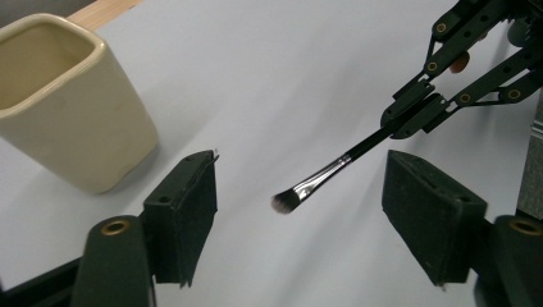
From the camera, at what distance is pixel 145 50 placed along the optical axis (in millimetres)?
338

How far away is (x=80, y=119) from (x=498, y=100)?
10.01 inches

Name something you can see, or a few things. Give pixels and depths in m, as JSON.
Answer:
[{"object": "small makeup brush", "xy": [320, 178], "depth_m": 0.155}]

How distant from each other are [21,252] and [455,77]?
0.442m

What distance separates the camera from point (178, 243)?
70 mm

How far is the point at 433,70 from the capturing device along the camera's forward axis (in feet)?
0.553

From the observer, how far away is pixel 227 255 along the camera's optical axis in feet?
0.692

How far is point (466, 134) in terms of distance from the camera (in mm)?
269

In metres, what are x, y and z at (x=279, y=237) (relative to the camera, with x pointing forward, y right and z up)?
(0.218, 0.007, -0.066)

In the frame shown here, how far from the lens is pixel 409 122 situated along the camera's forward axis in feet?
0.585

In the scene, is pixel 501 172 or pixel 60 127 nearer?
pixel 60 127

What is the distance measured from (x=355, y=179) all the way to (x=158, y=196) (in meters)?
0.202

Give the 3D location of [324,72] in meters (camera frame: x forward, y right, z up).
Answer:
(0.316, 0.062, 0.092)

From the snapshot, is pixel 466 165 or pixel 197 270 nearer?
pixel 197 270

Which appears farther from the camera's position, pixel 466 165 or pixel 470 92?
pixel 466 165

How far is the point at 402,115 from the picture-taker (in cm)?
18.2

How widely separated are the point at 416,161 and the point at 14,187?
312 millimetres

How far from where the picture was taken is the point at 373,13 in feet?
1.237
